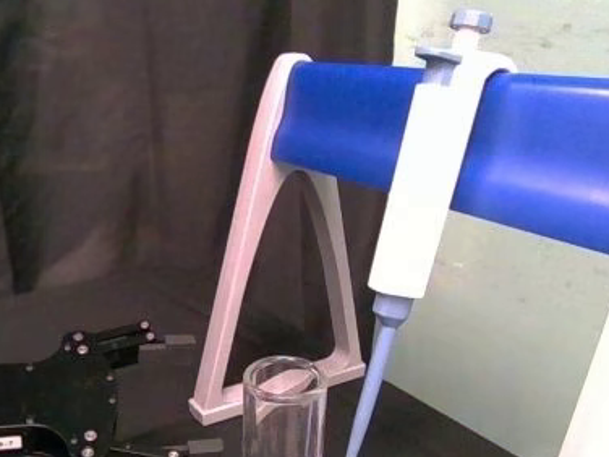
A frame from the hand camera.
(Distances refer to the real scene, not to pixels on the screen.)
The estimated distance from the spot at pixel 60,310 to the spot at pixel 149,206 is 7 inches.
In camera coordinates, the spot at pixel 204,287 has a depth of 30 inches.
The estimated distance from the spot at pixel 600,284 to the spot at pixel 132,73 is 22 inches.
